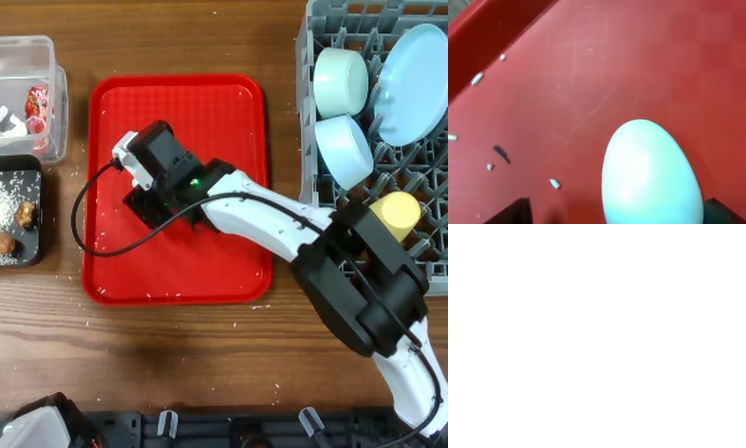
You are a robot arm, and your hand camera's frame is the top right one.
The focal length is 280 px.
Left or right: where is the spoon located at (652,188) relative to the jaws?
Right.
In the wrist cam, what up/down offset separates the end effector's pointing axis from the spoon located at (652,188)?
Up 0.8 centimeters.
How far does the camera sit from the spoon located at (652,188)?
9.4 centimeters.
